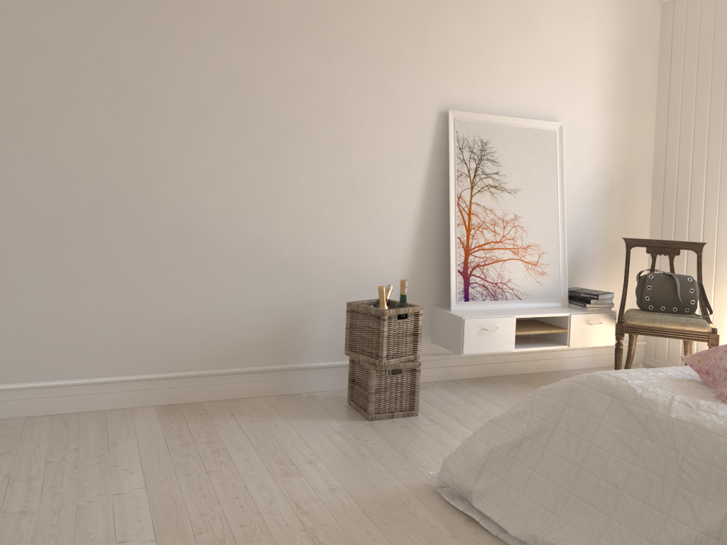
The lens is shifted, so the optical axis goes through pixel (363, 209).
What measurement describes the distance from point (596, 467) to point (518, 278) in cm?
194

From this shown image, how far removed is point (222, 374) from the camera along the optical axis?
320cm

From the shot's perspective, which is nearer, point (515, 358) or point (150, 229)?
point (150, 229)

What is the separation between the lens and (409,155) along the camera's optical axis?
3606 millimetres

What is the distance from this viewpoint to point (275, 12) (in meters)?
3.26

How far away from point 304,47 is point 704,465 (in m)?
2.59

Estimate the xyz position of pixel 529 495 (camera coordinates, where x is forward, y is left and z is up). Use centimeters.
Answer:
(202, -54, -92)

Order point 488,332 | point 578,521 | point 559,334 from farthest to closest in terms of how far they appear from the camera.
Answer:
point 559,334, point 488,332, point 578,521

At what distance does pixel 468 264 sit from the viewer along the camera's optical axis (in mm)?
3645

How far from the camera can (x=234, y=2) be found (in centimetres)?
318

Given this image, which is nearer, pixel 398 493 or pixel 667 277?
pixel 398 493

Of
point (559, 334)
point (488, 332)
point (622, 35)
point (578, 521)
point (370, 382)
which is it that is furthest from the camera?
point (622, 35)

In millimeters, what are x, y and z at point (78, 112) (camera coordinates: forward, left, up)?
(2907, 1323, 450)

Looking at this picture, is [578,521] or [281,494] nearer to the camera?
[578,521]

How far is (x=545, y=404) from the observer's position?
216 centimetres

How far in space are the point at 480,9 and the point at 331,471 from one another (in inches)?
107

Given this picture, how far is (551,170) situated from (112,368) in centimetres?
276

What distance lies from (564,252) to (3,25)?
3.27m

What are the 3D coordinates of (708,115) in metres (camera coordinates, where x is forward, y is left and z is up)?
(4.01, -2.20, 0.60)

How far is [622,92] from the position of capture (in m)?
4.24

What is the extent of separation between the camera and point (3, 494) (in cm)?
213

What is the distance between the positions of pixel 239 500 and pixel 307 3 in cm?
241

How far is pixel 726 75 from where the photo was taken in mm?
3905
